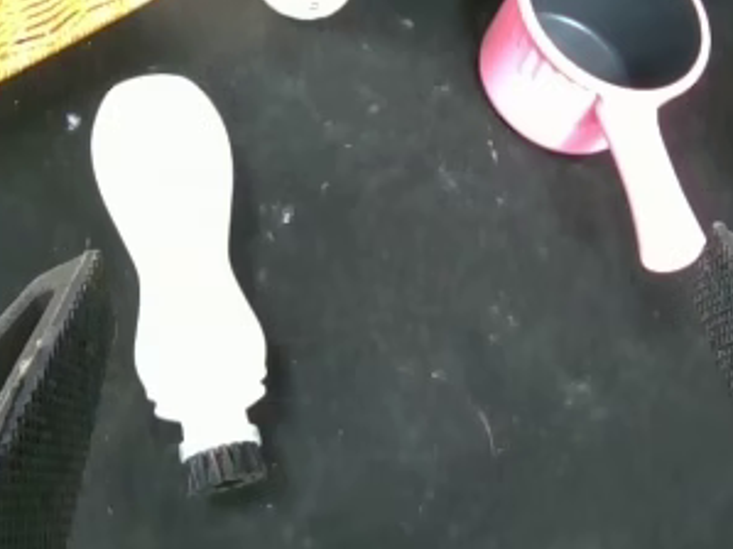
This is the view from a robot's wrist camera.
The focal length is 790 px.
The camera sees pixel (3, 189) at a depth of 291 millimetres.
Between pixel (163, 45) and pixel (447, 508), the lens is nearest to pixel (447, 508).
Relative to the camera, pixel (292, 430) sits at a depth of 283 millimetres.
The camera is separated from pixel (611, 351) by 330 millimetres.
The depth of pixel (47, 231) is 289 millimetres.
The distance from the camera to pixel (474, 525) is 286 millimetres.
